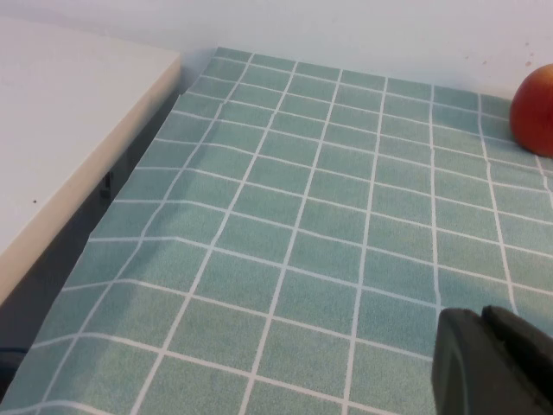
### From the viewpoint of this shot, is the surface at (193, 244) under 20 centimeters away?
Nope

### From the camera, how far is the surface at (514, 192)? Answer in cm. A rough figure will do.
Depth: 43 centimeters.

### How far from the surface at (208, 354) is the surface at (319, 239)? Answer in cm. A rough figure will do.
Looks like 12 centimeters.

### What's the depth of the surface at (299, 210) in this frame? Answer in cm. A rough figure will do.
It's 38 centimeters away.

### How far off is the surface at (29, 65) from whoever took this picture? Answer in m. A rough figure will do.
0.49 meters from the camera.

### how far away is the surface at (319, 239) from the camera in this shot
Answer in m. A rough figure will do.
Close to 0.35 meters.

